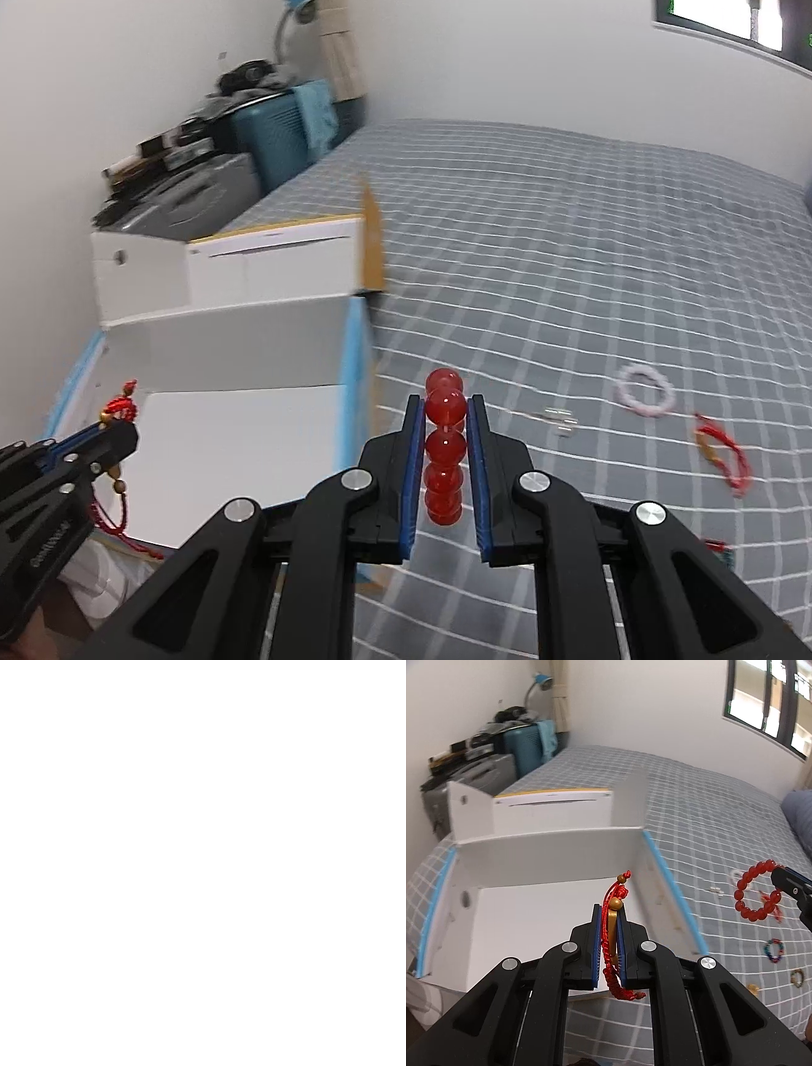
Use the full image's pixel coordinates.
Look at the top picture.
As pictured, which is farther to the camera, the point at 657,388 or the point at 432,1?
the point at 432,1

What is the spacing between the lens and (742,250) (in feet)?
1.71

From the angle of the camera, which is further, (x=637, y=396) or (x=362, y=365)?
(x=637, y=396)

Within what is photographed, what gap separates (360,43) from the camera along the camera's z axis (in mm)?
1041

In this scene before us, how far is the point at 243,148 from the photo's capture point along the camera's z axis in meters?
0.94

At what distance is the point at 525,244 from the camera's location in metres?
0.61

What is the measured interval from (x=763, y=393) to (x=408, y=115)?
1.27 m

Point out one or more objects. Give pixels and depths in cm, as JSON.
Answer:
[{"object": "teal suitcase", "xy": [268, 138], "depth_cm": 92.2}, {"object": "grey checked bedspread", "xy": [562, 282], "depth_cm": 51.5}]

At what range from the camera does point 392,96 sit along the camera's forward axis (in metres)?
1.14

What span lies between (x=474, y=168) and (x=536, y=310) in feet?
1.82

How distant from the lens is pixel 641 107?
79.2cm

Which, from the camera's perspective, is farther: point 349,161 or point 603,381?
point 349,161

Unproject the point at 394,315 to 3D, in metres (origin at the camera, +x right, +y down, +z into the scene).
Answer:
(-0.015, -0.020, 0.501)

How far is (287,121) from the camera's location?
955 mm

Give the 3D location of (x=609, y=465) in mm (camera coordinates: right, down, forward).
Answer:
(180, 125, 289)

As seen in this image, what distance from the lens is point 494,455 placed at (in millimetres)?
86

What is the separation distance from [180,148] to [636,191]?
46.39 inches

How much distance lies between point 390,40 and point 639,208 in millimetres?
969
